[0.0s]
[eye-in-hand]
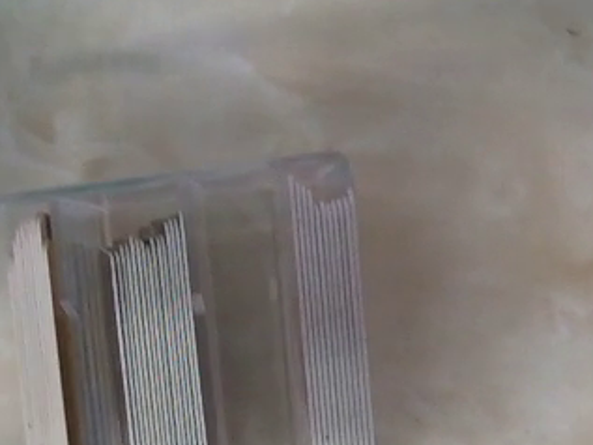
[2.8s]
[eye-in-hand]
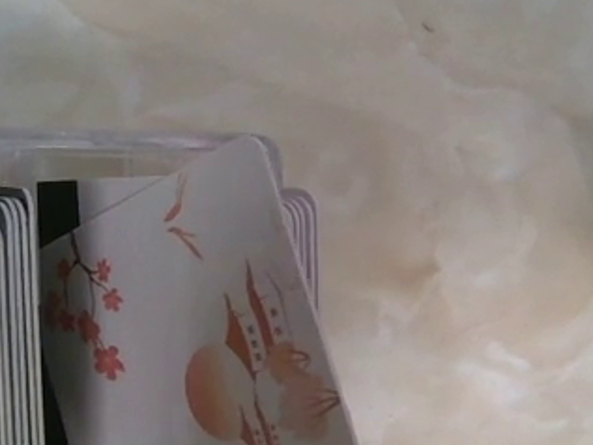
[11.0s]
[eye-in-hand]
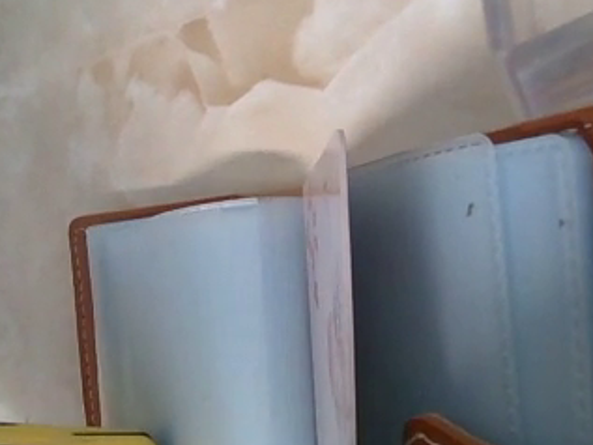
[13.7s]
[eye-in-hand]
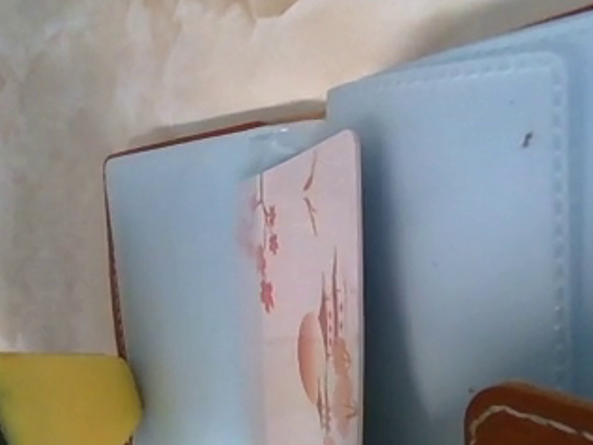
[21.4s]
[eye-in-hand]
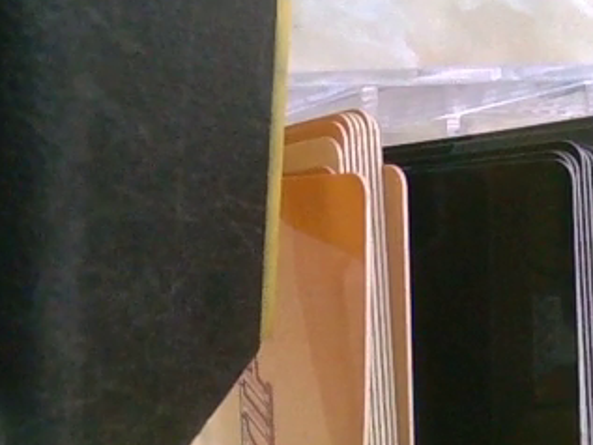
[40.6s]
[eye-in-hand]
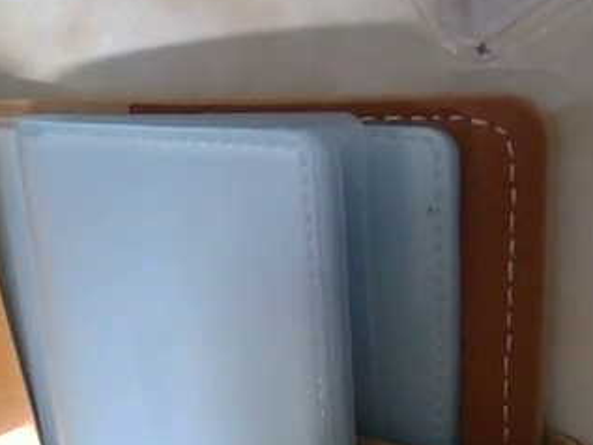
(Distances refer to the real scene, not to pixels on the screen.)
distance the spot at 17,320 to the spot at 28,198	2 cm
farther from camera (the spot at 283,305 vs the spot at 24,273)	the spot at 24,273
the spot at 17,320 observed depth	12 cm
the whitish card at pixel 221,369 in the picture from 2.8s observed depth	10 cm
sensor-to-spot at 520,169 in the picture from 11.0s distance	9 cm
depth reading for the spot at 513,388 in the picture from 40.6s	9 cm
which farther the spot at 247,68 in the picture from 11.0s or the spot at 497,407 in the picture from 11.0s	the spot at 247,68 in the picture from 11.0s
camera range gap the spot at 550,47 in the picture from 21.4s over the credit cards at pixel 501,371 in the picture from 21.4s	6 cm
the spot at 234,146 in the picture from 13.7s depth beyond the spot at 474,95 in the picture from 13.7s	5 cm
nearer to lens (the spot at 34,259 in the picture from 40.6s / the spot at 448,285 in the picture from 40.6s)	the spot at 448,285 in the picture from 40.6s
